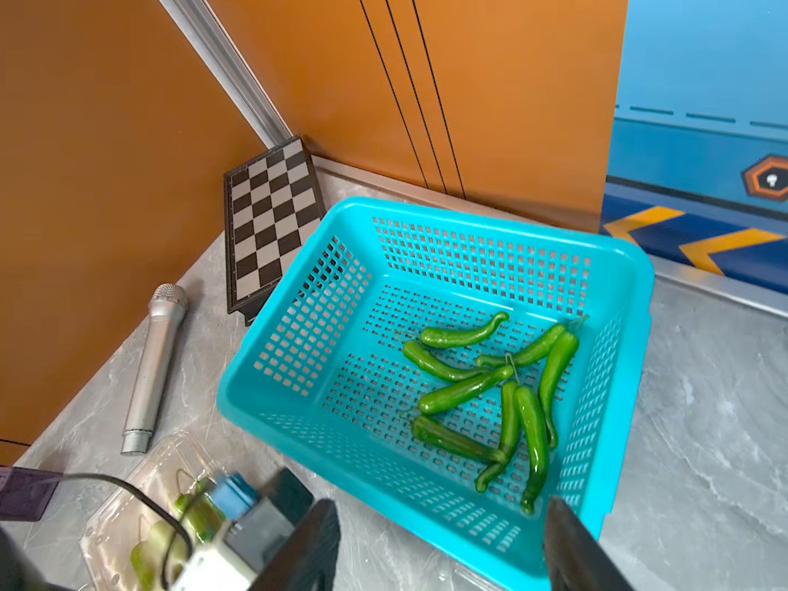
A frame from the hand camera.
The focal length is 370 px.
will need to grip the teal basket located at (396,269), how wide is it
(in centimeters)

Around 36.4 cm across.

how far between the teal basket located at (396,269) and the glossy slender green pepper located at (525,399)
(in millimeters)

About 239 mm, straight-line.

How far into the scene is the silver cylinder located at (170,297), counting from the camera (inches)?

The camera is 22.0 in from the silver cylinder located at (170,297).

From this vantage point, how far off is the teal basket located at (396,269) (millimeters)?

I'd estimate 497 mm.

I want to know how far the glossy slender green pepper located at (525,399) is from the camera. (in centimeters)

34.8 cm.

